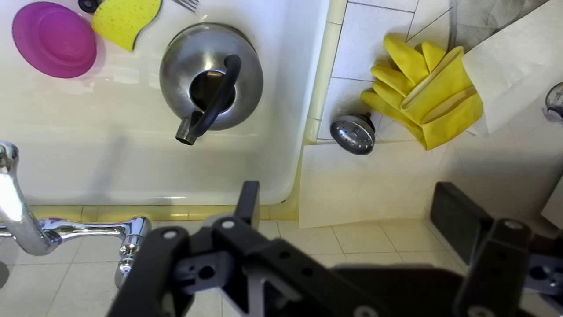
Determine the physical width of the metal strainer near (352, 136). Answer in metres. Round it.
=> 0.07
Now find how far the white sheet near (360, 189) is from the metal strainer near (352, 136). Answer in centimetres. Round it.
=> 15
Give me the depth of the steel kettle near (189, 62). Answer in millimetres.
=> 538
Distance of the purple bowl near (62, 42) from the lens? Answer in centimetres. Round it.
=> 57
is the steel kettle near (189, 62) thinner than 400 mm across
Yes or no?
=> Yes.
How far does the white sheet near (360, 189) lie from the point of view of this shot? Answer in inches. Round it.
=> 25
